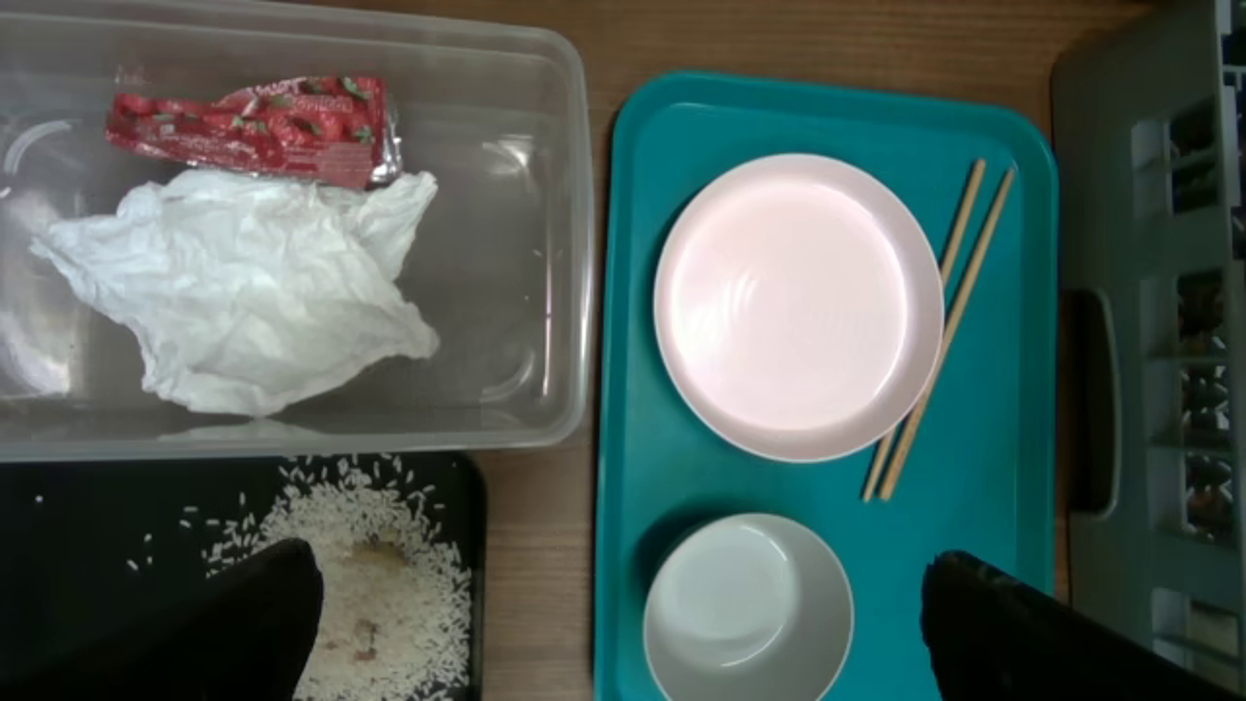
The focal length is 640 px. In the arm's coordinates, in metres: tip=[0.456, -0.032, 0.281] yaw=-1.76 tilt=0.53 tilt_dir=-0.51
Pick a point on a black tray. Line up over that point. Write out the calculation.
Black tray: pixel (74, 594)
Where the gripper would land: (543, 448)
Error right in the picture ≈ -0.241 m
Error up in the picture ≈ -0.088 m
Picture right, in the arm's axes = (cos(yaw), sin(yaw)) = (cos(-1.76), sin(-1.76)) = (-0.188, -0.982)
Picture up, in the arm's axes = (-sin(yaw), cos(yaw)) = (0.982, -0.188)
Move = error right * picture right + error up * picture up = -0.241 * (-0.188, -0.982) + (-0.088) * (0.982, -0.188) = (-0.041, 0.253) m
Goal = tip + move = (0.456, -0.032) + (-0.041, 0.253) = (0.415, 0.221) m
Distance to move = sqrt((-0.041)^2 + 0.253^2) = 0.256 m
Lined up before moving (within 0.02 m)? 0.256 >= 0.02, so no
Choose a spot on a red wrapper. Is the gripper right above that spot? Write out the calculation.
Red wrapper: pixel (296, 127)
Where the gripper would land: (543, 448)
Error right in the picture ≈ -0.125 m
Error up in the picture ≈ 0.156 m
Picture right, in the arm's axes = (cos(yaw), sin(yaw)) = (cos(-1.76), sin(-1.76)) = (-0.188, -0.982)
Picture up, in the arm's axes = (-sin(yaw), cos(yaw)) = (0.982, -0.188)
Move = error right * picture right + error up * picture up = -0.125 * (-0.188, -0.982) + 0.156 * (0.982, -0.188) = (0.177, 0.093) m
Goal = tip + move = (0.456, -0.032) + (0.177, 0.093) = (0.633, 0.061) m
Distance to move = sqrt(0.177^2 + 0.093^2) = 0.200 m
Lined up (within 0.02 m)? 0.200 >= 0.02, so no
